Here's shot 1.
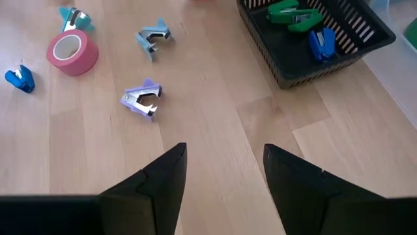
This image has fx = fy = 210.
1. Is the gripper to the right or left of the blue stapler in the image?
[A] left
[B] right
[B]
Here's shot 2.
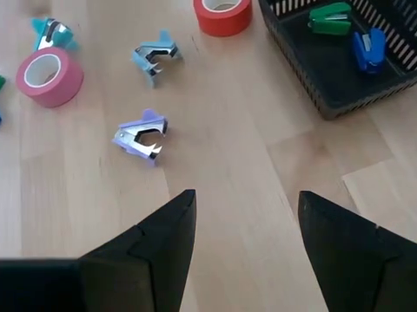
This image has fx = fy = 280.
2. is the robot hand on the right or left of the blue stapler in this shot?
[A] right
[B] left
[B]
